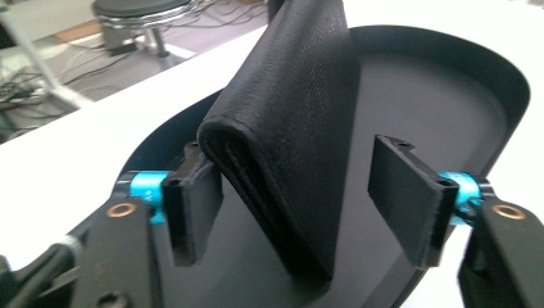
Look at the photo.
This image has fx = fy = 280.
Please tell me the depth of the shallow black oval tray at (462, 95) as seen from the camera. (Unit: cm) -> 22.6 centimetres.
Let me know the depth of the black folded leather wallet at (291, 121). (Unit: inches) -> 3.6 inches.
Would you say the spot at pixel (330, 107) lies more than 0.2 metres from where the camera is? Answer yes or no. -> No.
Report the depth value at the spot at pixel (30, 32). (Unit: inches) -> 50.7 inches.
